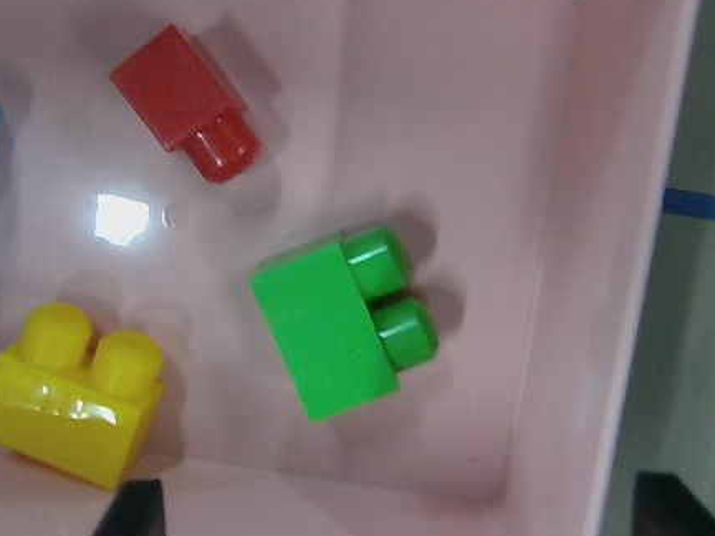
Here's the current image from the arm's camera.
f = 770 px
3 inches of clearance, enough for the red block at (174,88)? Yes.
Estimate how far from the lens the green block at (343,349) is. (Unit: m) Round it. 0.30 metres.
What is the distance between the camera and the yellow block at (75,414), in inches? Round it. 12 inches.
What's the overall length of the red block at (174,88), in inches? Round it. 2 inches.
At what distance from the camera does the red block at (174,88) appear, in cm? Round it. 29 centimetres.
